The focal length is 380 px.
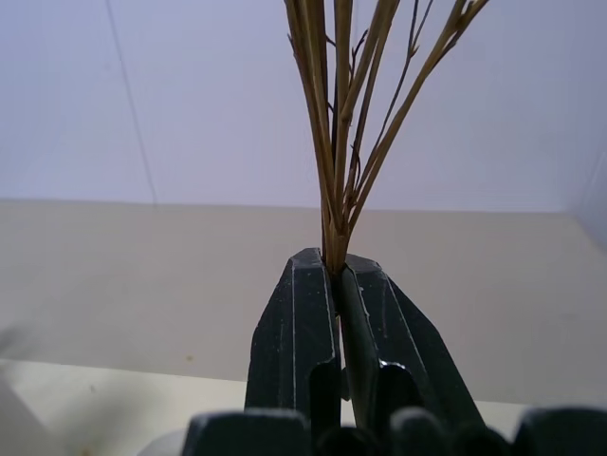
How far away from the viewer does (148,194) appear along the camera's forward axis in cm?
74.2

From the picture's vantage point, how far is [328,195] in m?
0.083

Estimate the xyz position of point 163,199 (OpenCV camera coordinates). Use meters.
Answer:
(-0.270, -0.057, 0.742)

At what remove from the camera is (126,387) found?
37.2 cm

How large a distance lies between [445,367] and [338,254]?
0.033 m

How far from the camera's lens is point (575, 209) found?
612 millimetres

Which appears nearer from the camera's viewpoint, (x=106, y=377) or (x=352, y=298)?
(x=352, y=298)

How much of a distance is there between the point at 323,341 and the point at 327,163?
0.121 feet

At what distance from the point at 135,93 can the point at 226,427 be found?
724 mm

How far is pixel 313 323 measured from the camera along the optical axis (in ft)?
0.214

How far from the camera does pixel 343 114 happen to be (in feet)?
0.251

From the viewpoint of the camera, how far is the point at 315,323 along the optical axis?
0.065 meters

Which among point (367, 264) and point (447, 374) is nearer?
point (447, 374)

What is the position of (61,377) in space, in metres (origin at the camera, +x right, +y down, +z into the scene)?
(-0.248, 0.156, 0.384)

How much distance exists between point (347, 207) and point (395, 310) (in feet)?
0.089

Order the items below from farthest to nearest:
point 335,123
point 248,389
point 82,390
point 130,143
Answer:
point 130,143 > point 82,390 > point 335,123 > point 248,389

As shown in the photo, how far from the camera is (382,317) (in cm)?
6.7
